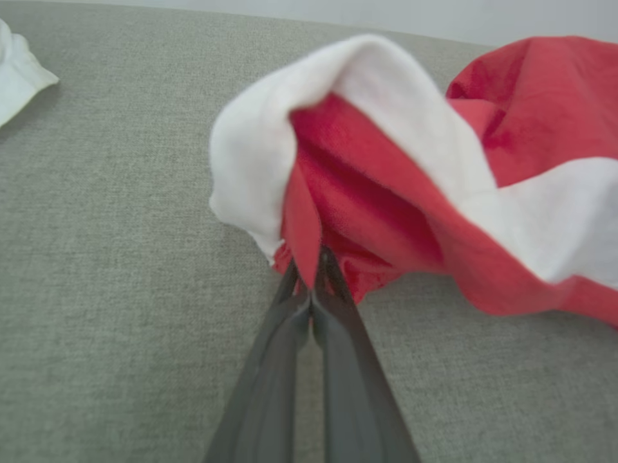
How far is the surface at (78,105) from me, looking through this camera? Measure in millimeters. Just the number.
154
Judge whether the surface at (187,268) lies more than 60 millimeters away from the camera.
Yes.
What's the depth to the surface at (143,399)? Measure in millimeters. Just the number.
94
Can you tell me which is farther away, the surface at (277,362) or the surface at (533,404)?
surface at (533,404)
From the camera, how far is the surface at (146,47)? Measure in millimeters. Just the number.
196
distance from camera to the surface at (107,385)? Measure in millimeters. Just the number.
94
